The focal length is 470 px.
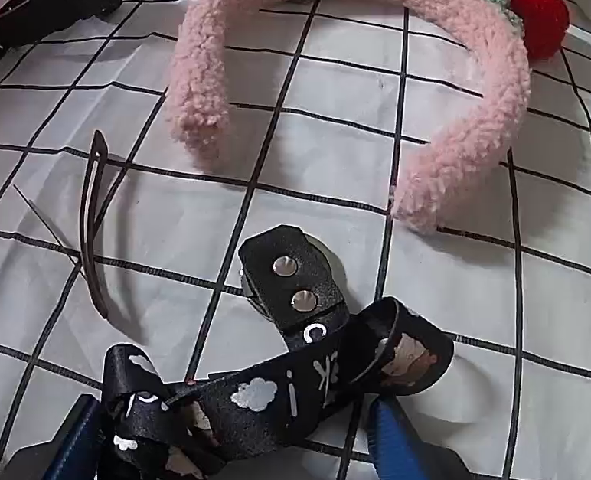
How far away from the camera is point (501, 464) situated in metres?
0.11

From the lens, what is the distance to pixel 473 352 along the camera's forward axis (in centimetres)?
13.2

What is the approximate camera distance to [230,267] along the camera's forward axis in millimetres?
144

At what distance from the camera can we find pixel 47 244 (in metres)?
0.14

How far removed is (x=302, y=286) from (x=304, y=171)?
0.160ft

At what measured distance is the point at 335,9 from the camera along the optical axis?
0.744 feet

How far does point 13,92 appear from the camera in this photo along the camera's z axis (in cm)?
18.9

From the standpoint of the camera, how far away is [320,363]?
0.11 metres

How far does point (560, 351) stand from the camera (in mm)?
133

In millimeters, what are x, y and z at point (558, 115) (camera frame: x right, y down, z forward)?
(126, -62, 194)

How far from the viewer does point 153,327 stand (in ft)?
0.43

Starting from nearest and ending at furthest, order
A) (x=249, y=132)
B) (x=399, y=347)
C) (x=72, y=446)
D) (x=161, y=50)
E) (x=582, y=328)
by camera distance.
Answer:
(x=72, y=446) < (x=399, y=347) < (x=582, y=328) < (x=249, y=132) < (x=161, y=50)

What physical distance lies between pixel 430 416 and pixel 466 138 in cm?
8.8

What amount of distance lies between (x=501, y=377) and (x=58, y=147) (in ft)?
0.58

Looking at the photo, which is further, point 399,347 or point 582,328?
point 582,328

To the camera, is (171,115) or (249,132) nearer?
(171,115)

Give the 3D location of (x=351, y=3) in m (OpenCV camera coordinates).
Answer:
(0.033, -0.128, 0.231)

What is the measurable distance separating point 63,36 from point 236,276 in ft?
0.58

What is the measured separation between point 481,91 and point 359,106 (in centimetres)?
6.3

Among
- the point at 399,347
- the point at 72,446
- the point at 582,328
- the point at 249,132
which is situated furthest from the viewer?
the point at 249,132

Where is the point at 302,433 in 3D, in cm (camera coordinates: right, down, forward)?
(0.2, 4.5, 10.3)

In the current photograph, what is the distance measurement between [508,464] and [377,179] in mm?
104

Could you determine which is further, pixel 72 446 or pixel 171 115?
pixel 171 115
